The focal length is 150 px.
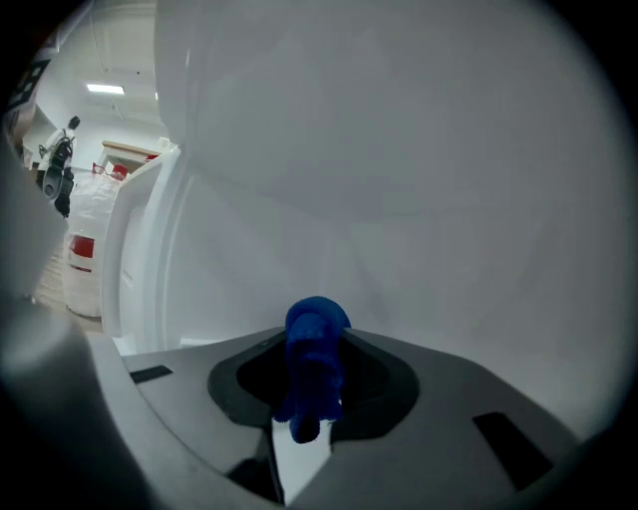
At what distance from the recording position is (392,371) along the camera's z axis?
0.051 m
